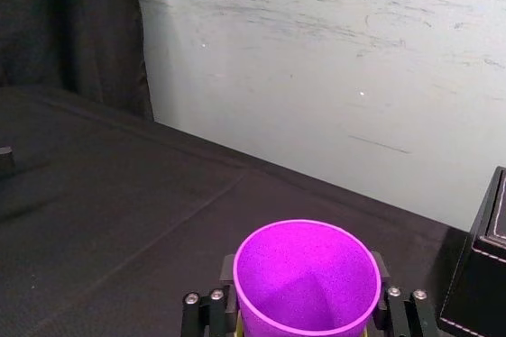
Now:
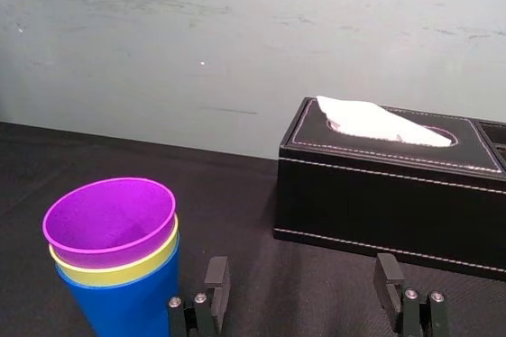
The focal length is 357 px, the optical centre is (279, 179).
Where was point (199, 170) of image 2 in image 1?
[354, 218]
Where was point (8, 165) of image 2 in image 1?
[182, 176]
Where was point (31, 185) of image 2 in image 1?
[198, 201]
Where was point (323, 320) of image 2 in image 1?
out of view
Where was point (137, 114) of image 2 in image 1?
[286, 133]
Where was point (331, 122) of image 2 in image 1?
out of view
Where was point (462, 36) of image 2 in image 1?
out of view
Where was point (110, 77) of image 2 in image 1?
[269, 95]
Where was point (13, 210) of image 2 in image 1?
[183, 225]
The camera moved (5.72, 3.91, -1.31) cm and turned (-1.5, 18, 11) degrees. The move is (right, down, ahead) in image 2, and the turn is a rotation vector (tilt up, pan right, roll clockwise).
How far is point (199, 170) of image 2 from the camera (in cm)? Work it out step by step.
Match in image 1: (354, 218)
Lens distortion: small
Without the rotation = (354, 218) rotated by (1.5, -18, -11) degrees = (246, 204)
Disparity in x = 246 − 199 = 47 px
Pixels from centre = 246 − 279 = -33 px
Depth = (focal length × move right − pixels from centre × move ahead) ÷ disparity = (357 × 5.72 − (-33) × (-1.31)) ÷ 47 = (2042.04 − 43.23) ÷ 47 = 1998.81 ÷ 47 = 42.5 cm
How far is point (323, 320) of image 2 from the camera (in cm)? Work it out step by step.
Match in image 1: out of view, so can't triangulate
Depth by eye ≈ 25.6 cm
